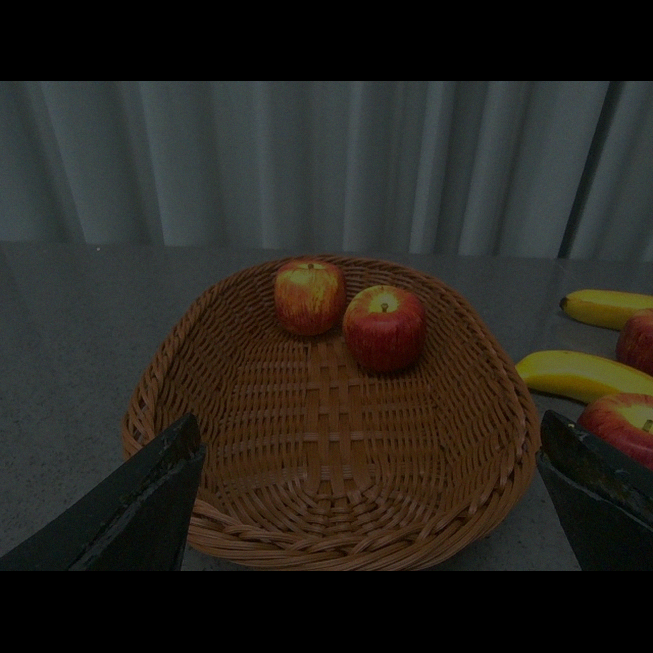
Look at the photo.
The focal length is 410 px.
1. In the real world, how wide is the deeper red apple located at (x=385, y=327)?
6.9 centimetres
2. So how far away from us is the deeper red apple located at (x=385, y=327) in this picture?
31.4 centimetres
